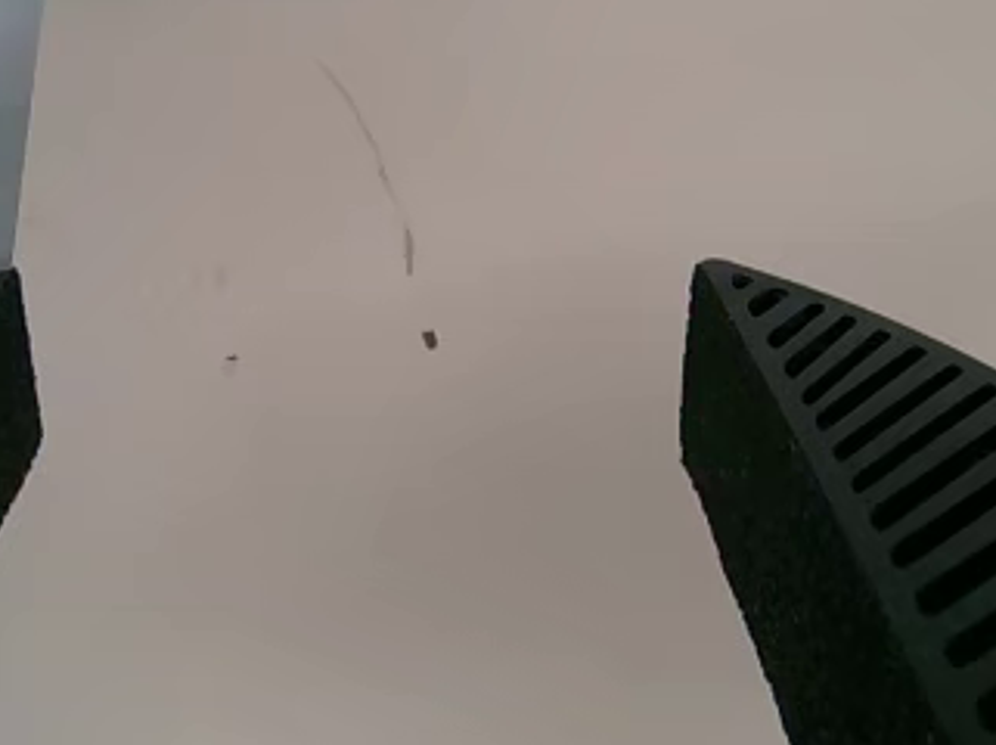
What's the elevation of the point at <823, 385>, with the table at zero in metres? 0.190 m
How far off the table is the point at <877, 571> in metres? 0.199 m
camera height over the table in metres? 0.282 m
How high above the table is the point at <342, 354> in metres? 0.000 m
